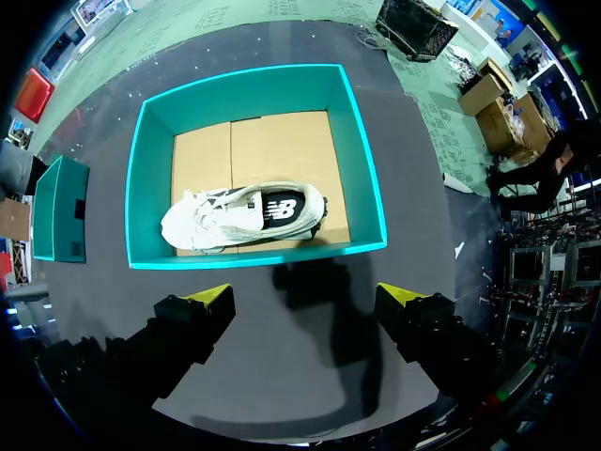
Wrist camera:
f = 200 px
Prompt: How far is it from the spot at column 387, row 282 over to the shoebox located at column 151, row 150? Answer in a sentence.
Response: Taking depth into account, the spot at column 387, row 282 and the shoebox located at column 151, row 150 are 532 mm apart.

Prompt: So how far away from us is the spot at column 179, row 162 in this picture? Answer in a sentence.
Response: Measured from the camera, the spot at column 179, row 162 is 358 mm away.

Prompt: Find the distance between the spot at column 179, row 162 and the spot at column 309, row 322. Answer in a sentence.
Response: The vector from the spot at column 179, row 162 to the spot at column 309, row 322 has a length of 425 mm.

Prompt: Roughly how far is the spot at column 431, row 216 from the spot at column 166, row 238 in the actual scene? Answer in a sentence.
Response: The straight-line distance between the spot at column 431, row 216 and the spot at column 166, row 238 is 544 mm.

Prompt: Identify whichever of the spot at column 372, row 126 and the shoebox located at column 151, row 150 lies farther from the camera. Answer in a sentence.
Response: Seen from the camera, of the spot at column 372, row 126 and the shoebox located at column 151, row 150 the further one is the spot at column 372, row 126.

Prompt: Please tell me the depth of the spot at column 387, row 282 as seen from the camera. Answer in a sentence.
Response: Along the camera's viewing axis, the spot at column 387, row 282 is 365 mm out.

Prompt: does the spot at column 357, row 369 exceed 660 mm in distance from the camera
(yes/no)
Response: no

